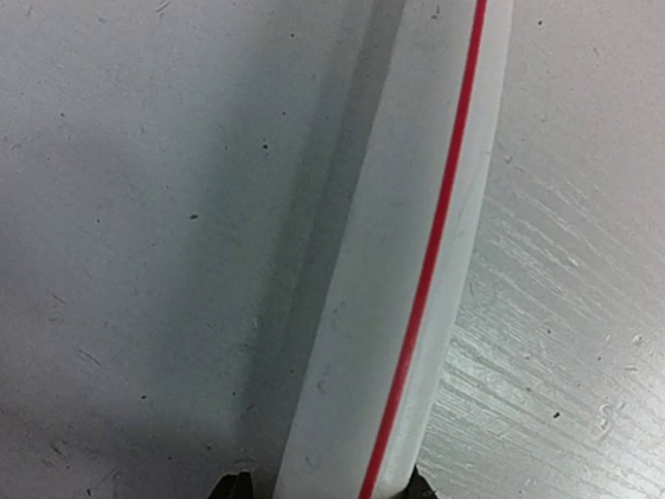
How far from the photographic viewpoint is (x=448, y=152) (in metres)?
0.09

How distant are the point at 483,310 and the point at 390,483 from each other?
46 mm

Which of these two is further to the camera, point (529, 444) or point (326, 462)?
point (529, 444)

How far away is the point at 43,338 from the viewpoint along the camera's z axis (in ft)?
0.28

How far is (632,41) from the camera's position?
0.420ft

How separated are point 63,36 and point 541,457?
0.16 m

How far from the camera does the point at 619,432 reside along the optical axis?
11.6 cm

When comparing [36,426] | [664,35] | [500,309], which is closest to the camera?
[36,426]

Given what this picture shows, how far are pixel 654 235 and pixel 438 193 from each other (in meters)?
0.08

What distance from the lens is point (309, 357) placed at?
0.10 m

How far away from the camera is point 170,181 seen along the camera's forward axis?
9.4 centimetres

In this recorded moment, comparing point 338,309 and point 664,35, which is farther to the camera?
point 664,35

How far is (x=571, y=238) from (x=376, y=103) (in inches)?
2.44

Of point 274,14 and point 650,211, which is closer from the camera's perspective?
point 274,14

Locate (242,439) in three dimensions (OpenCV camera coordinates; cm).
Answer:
(-1.9, 4.0, 9.4)

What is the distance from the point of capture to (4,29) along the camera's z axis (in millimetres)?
86

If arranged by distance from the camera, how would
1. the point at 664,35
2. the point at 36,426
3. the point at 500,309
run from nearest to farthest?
the point at 36,426, the point at 500,309, the point at 664,35

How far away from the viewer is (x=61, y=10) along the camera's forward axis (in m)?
0.09

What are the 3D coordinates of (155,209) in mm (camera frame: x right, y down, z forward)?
(-37, -8, 93)

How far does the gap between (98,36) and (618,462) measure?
18.2 centimetres

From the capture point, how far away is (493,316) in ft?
0.35

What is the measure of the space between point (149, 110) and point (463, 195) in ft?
0.23

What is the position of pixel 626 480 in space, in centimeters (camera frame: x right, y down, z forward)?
(9.3, 7.2, 11.7)
